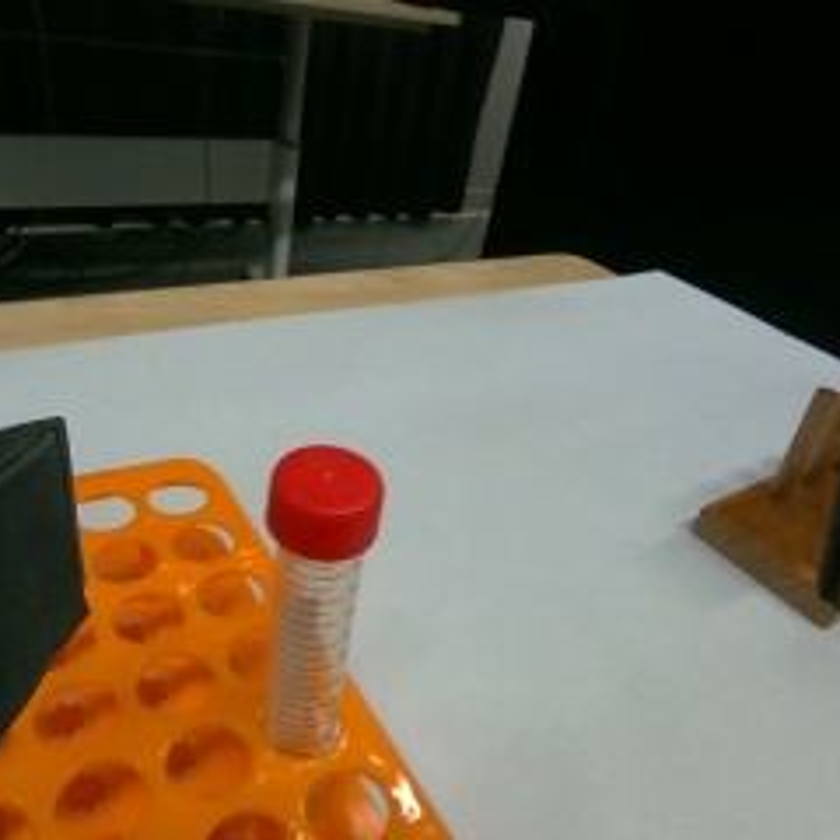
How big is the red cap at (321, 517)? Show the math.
True span ≈ 2.1 cm
Edges: (315, 559), (333, 448)
Apparent span = √((333 - 315)² + (559 - 448)²) = 112 px
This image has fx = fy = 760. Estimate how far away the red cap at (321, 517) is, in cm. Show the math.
Distance = focal length · true span / apparent span = 760 · 2.1 / 112 = 14.2 cm
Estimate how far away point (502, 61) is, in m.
2.595
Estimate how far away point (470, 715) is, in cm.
24.5
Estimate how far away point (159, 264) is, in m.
2.033
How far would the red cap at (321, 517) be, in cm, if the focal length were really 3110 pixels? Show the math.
Distance = focal length · true span / apparent span = 3110 · 2.1 / 112 = 58.3 cm
